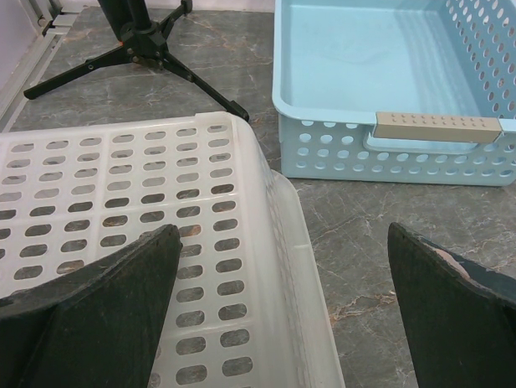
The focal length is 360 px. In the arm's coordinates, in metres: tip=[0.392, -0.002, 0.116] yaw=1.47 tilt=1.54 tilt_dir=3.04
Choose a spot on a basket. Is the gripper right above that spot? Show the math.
Basket: at (426, 96)
Spot straight below the gripper: (282, 238)
Error right in the image ≈ 0.145 m
Error up in the image ≈ 0.214 m
Image right, in the arm's axes = (cos(yaw), sin(yaw)) = (cos(1.47), sin(1.47)) = (0.101, 0.995)
Image up, in the arm's axes = (-sin(yaw), cos(yaw)) = (-0.995, 0.101)
Move = error right × image right + error up × image up = 0.145 × (0.101, 0.995) + 0.214 × (-0.995, 0.101) = (-0.198, 0.166) m
Target = tip + move = (0.392, -0.002) + (-0.198, 0.166) = (0.194, 0.164) m
Distance to move = √((-0.198)² + 0.166²) = 0.258 m
Lined up (within 0.02 m)? 0.258 ≥ 0.02, so no
